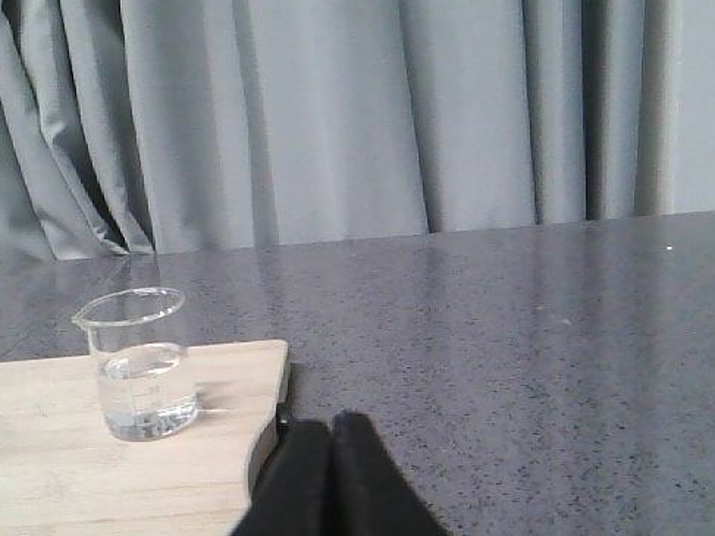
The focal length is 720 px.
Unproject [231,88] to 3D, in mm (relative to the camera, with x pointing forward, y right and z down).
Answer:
(743, -131, -185)

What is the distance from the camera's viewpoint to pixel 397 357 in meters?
0.449

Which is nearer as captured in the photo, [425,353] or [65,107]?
[425,353]

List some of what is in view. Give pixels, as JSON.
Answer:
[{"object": "beaker", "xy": [137, 363]}]

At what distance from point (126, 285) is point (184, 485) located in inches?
15.60

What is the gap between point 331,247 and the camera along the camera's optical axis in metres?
0.733

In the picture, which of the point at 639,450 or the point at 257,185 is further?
the point at 257,185

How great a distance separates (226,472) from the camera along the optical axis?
0.302 metres

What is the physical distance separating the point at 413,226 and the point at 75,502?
52.0 cm

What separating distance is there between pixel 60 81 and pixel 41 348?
12.16 inches

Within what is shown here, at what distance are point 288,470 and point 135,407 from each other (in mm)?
257

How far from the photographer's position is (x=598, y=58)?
71.9cm

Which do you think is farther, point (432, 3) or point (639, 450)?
point (432, 3)

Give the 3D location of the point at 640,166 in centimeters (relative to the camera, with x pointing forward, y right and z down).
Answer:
(75.3, 29.1, -10.4)

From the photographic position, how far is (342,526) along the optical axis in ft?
0.294

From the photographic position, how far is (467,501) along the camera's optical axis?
0.983 ft

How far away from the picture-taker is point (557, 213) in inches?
29.44

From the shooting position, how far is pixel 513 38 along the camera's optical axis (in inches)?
27.41
